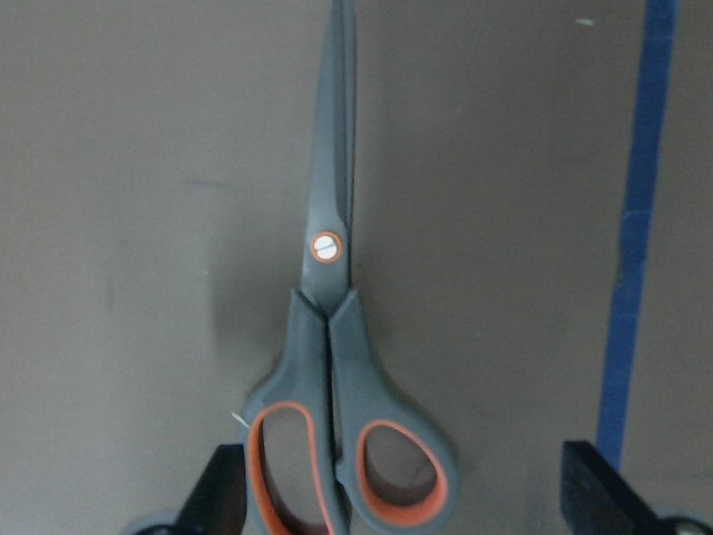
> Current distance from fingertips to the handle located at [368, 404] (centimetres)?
3 centimetres
